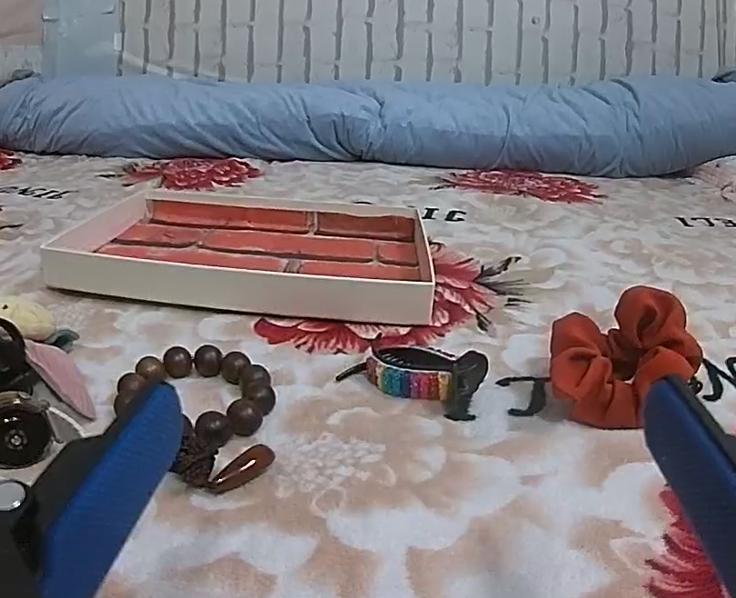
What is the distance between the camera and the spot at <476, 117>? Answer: about 101.9 centimetres
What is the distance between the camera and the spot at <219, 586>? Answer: about 17.9 centimetres
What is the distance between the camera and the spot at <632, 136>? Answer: about 96.6 centimetres
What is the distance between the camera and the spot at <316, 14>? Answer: about 132.7 centimetres
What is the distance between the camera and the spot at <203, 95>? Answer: about 106.8 centimetres
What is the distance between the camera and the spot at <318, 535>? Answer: about 20.8 centimetres
